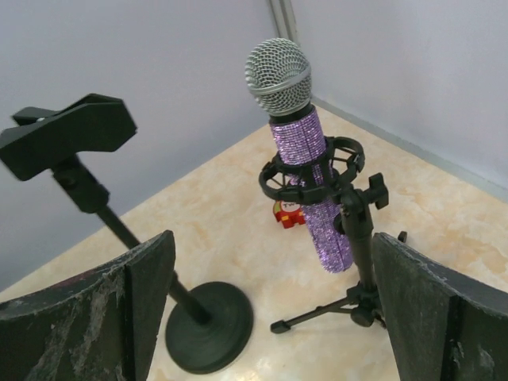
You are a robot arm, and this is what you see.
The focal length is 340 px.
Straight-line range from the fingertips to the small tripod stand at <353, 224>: 113 mm.
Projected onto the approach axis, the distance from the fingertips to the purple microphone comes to 145 mm.
